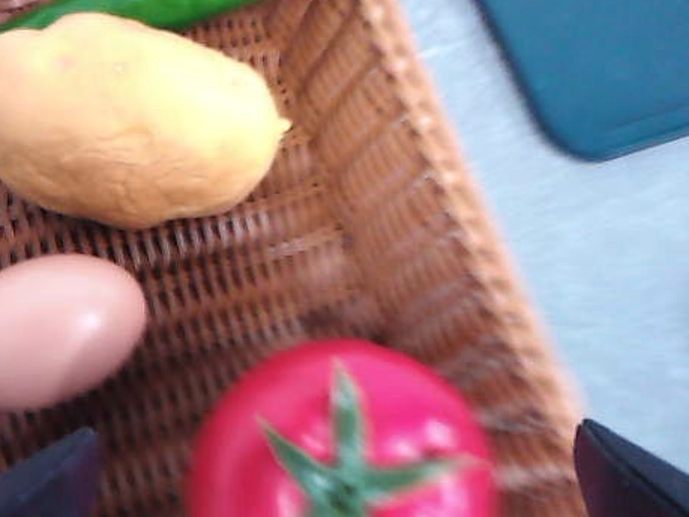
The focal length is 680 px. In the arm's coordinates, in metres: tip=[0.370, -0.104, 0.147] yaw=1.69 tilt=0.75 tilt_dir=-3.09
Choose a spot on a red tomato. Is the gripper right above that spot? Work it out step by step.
Red tomato: pixel (342, 492)
Going straight down, the gripper lands at: (333, 472)
Offset right in the picture ≈ 0.002 m
Offset up in the picture ≈ -0.004 m
Picture right, in the arm's axes = (cos(yaw), sin(yaw)) = (cos(1.69), sin(1.69)) = (-0.119, 0.993)
Picture up, in the arm's axes = (-sin(yaw), cos(yaw)) = (-0.993, -0.119)
Move = offset right × picture right + offset up × picture up = 0.002 × (-0.119, 0.993) + (-0.004) × (-0.993, -0.119) = (0.004, 0.002) m
Target = tip + move = (0.370, -0.104) + (0.004, 0.002) = (0.374, -0.102) m
Length of the move = √(0.004² + 0.002²) = 0.004 m
Lined up (within 0.02 m)? 0.004 < 0.02, so yes
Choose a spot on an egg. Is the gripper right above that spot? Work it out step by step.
Egg: pixel (42, 331)
Going straight down, the gripper lands at: (333, 472)
Offset right in the picture ≈ -0.083 m
Offset up in the picture ≈ 0.043 m
Picture right, in the arm's axes = (cos(yaw), sin(yaw)) = (cos(1.69), sin(1.69)) = (-0.119, 0.993)
Picture up, in the arm's axes = (-sin(yaw), cos(yaw)) = (-0.993, -0.119)
Move = offset right × picture right + offset up × picture up = -0.083 × (-0.119, 0.993) + 0.043 × (-0.993, -0.119) = (-0.033, -0.088) m
Target = tip + move = (0.370, -0.104) + (-0.033, -0.088) = (0.337, -0.192) m
Length of the move = √((-0.033)² + (-0.088)²) = 0.094 m
Lined up (within 0.02 m)? 0.094 ≥ 0.02, so no
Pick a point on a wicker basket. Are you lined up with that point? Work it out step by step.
Wicker basket: pixel (418, 205)
Going straight down, the gripper lands at: (333, 472)
Offset right in the picture ≈ 0.029 m
Offset up in the picture ≈ 0.087 m
Picture right, in the arm's axes = (cos(yaw), sin(yaw)) = (cos(1.69), sin(1.69)) = (-0.119, 0.993)
Picture up, in the arm's axes = (-sin(yaw), cos(yaw)) = (-0.993, -0.119)
Move = offset right × picture right + offset up × picture up = 0.029 × (-0.119, 0.993) + 0.087 × (-0.993, -0.119) = (-0.090, 0.018) m
Target = tip + move = (0.370, -0.104) + (-0.090, 0.018) = (0.280, -0.086) m
Length of the move = √((-0.090)² + 0.018²) = 0.092 m
Lined up (within 0.02 m)? 0.092 ≥ 0.02, so no
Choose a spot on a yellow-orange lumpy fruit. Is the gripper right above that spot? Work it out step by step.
Yellow-orange lumpy fruit: pixel (123, 117)
Going straight down, the gripper lands at: (333, 472)
Offset right in the picture ≈ -0.061 m
Offset up in the picture ≈ 0.101 m
Picture right, in the arm's axes = (cos(yaw), sin(yaw)) = (cos(1.69), sin(1.69)) = (-0.119, 0.993)
Picture up, in the arm's axes = (-sin(yaw), cos(yaw)) = (-0.993, -0.119)
Move = offset right × picture right + offset up × picture up = -0.061 × (-0.119, 0.993) + 0.101 × (-0.993, -0.119) = (-0.093, -0.073) m
Target = tip + move = (0.370, -0.104) + (-0.093, -0.073) = (0.277, -0.177) m
Length of the move = √((-0.093)² + (-0.073)²) = 0.118 m
Lined up (within 0.02 m)? 0.118 ≥ 0.02, so no
